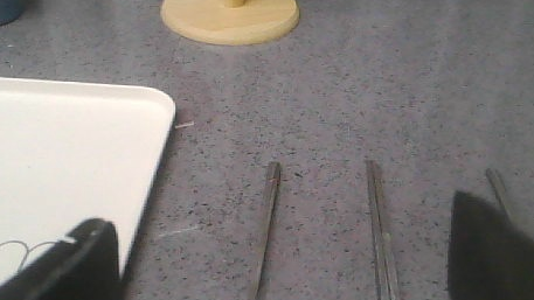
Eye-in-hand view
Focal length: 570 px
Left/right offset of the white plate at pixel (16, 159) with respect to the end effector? I'd say 18.9 cm left.
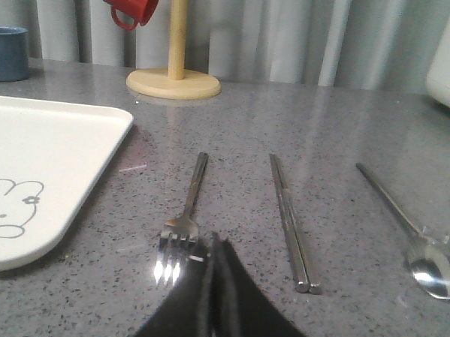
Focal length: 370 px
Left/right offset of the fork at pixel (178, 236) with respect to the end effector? I'd say 2.3 cm left.
